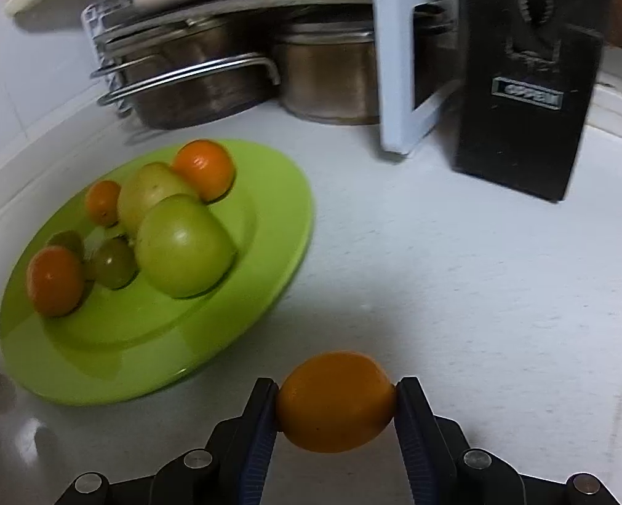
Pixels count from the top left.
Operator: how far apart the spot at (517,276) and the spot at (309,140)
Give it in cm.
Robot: 20
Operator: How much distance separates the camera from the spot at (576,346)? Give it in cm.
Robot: 14
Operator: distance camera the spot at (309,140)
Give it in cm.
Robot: 31
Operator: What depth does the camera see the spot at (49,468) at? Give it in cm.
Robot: 13
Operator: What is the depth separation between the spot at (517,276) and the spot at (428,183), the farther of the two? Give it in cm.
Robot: 7
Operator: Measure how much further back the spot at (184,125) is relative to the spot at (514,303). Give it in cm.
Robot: 21
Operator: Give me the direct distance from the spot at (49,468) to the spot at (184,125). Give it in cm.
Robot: 34
